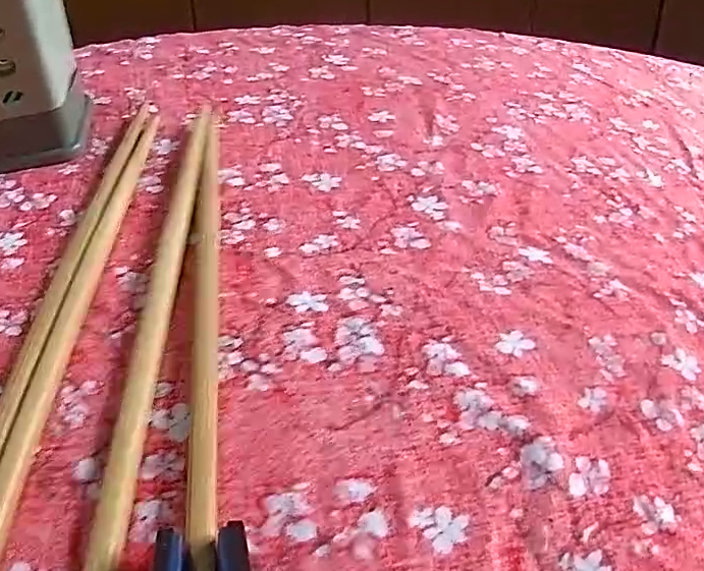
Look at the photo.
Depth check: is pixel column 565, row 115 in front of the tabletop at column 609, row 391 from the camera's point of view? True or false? False
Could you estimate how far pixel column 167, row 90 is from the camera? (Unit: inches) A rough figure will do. 11 inches
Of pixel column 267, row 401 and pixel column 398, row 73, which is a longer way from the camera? Pixel column 398, row 73
